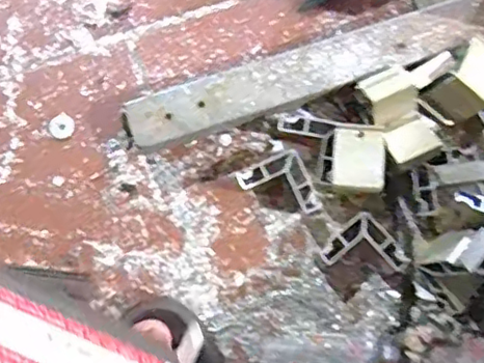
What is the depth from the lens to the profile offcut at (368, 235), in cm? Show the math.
Opposite edges: (319, 254), (405, 259)
Physical span across the line of sight: about 6.7 cm
Span in the image = sqrt((405 - 319)^2 + (259 - 254)^2) = 86 px
Focal length: about 630 px
Depth = focal length * physical span / span in the image = 630 * 6.7 / 86 = 49.1 cm
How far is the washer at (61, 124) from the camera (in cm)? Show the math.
Opposite edges: (46, 126), (75, 126)
Physical span across the line of sight: about 2.4 cm
Span in the image = 75 - 46 = 29 px
Depth = focal length * physical span / span in the image = 630 * 2.4 / 29 = 52.1 cm
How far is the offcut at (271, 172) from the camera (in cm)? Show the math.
Opposite edges: (280, 152), (311, 214)
Physical span across the line of sight: about 5.5 cm
Span in the image = sqrt((311 - 280)^2 + (214 - 152)^2) = 69 px
Depth = focal length * physical span / span in the image = 630 * 5.5 / 69 = 50.2 cm
